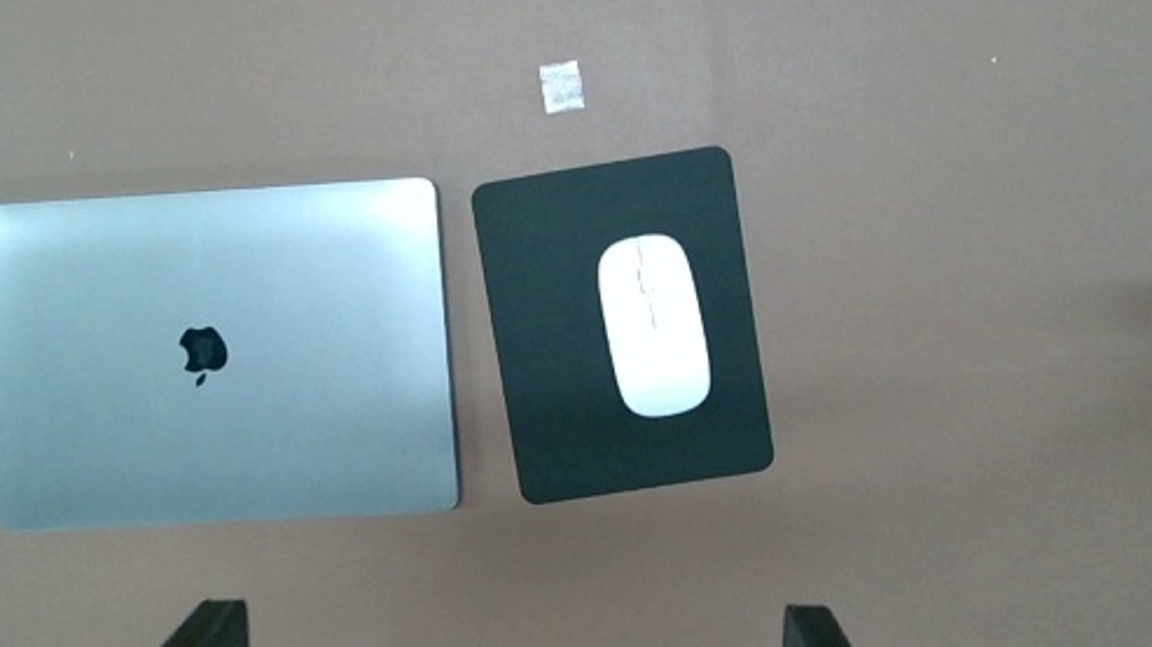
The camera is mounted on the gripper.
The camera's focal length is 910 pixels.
Operator: Which of the two, the laptop or the white mouse, is physically smaller?
Robot: white mouse
Operator: Taking the laptop as reference, does the white mouse lie to the right or left of it in the picture?
Robot: right
